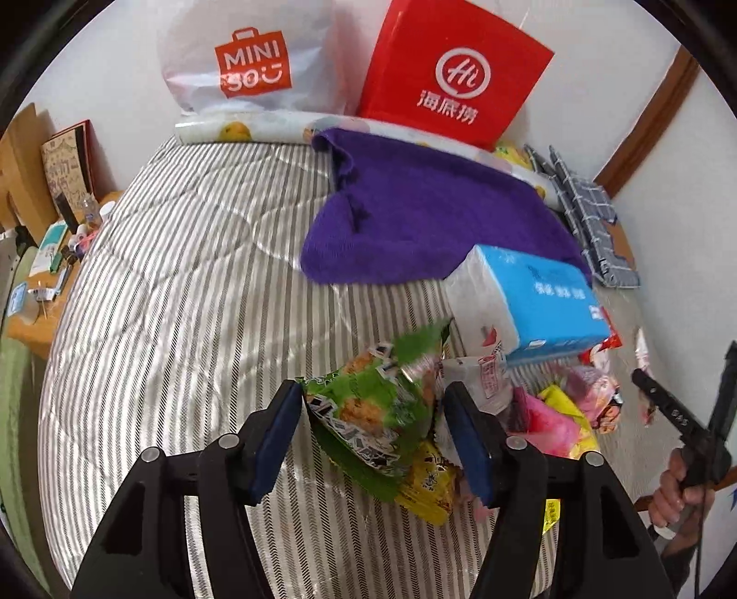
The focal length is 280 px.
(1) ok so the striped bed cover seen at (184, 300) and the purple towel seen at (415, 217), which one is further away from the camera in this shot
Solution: That would be the purple towel.
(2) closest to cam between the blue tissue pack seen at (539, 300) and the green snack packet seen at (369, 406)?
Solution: That's the green snack packet.
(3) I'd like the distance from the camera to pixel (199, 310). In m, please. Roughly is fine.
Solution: About 0.17 m from the camera.
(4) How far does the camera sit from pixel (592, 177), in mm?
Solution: I'd estimate 565 mm.
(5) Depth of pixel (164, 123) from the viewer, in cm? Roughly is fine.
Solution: I'd estimate 33 cm.
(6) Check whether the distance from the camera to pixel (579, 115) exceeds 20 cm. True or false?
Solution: true
